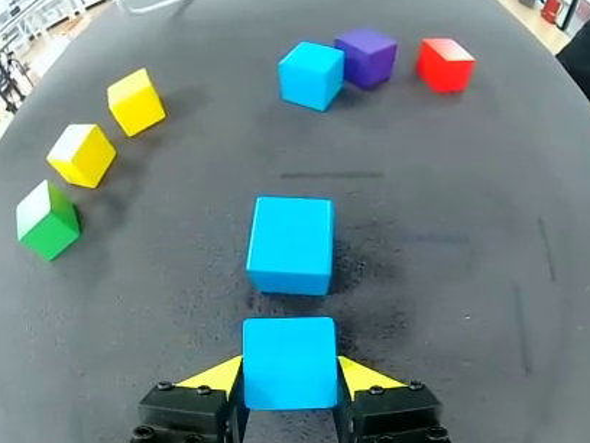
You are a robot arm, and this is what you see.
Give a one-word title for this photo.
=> Cubes
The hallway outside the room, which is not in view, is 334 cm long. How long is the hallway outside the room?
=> The hallway is 334 cm long.
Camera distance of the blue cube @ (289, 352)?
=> Around 9.0 centimetres
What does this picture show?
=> A gripper holds a blue block above a dark surface where several other colored blocks are scattered.
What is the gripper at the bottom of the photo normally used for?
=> It is normally used for grasping and moving objects.
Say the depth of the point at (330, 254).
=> Around 10.6 centimetres
